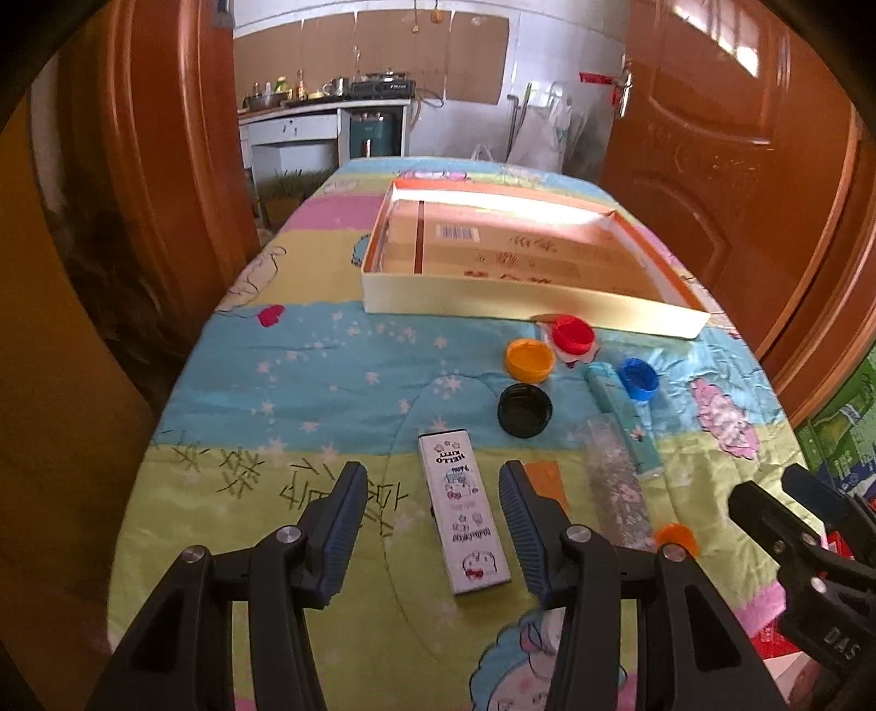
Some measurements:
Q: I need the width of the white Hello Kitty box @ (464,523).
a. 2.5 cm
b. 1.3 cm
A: a. 2.5 cm
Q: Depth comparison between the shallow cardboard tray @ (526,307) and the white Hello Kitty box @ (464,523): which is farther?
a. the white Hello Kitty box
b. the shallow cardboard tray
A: b. the shallow cardboard tray
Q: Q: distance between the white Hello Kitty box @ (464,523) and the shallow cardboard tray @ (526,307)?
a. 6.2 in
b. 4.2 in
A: a. 6.2 in
